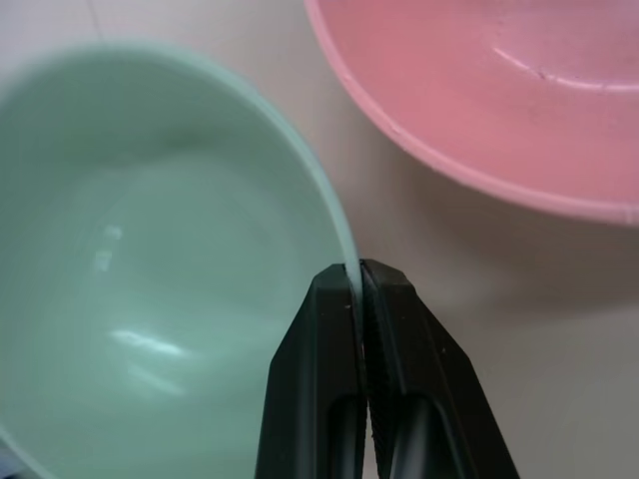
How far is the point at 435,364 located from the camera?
0.206ft

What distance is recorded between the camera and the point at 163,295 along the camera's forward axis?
14.0cm

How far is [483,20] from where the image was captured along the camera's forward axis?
0.396 feet

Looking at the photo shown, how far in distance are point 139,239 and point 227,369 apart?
0.180ft

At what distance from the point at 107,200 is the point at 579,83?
5.98 inches

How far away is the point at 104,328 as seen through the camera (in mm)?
140

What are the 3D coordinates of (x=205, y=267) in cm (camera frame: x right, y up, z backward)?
(-3.9, -0.9, -13.5)

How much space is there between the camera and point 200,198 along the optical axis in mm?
128

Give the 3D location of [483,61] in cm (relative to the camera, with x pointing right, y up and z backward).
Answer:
(5.0, 5.5, -11.9)

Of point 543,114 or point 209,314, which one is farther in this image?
point 209,314

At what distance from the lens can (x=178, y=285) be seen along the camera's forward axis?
0.139 meters

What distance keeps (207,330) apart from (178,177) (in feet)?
0.175

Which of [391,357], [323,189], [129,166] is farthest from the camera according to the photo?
[129,166]

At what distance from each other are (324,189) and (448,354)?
1.99 inches

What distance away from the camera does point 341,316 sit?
0.070m

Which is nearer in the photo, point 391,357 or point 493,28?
point 391,357

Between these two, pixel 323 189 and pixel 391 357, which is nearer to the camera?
pixel 391 357

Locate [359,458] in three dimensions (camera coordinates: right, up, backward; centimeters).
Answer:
(0.7, -3.5, -6.4)

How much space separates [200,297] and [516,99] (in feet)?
0.389

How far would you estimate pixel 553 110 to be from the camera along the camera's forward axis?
0.357 ft

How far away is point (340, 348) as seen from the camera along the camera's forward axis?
0.065m

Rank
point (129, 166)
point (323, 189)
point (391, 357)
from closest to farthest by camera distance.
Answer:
point (391, 357) < point (323, 189) < point (129, 166)

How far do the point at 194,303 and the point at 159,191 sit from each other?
41mm
